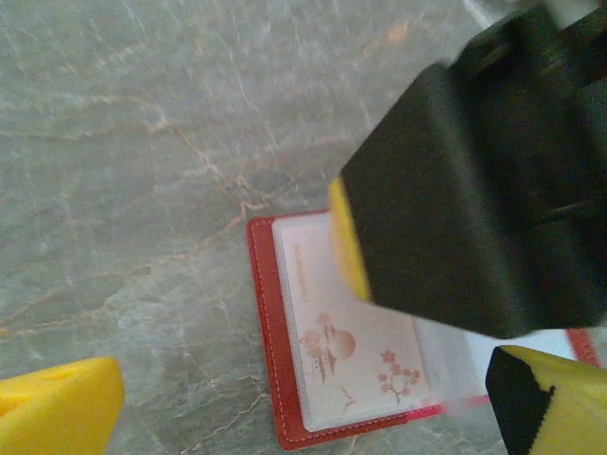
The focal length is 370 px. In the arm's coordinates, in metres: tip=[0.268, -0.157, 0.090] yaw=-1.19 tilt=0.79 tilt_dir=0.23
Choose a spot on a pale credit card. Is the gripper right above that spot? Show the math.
Pale credit card: pixel (351, 352)
Going straight down, the gripper lands at: (280, 360)
Error right in the picture ≈ 0.034 m
Error up in the picture ≈ 0.004 m
Picture right, in the arm's axes = (cos(yaw), sin(yaw)) = (cos(-1.19), sin(-1.19)) = (0.372, -0.928)
Picture up, in the arm's axes = (-sin(yaw), cos(yaw)) = (0.928, 0.372)
Move = error right * picture right + error up * picture up = 0.034 * (0.372, -0.928) + 0.004 * (0.928, 0.372) = (0.016, -0.030) m
Goal = tip + move = (0.268, -0.157) + (0.016, -0.030) = (0.284, -0.187) m
Distance to move = sqrt(0.016^2 + (-0.030)^2) = 0.034 m
Lined up (within 0.02 m)? 0.034 >= 0.02, so no
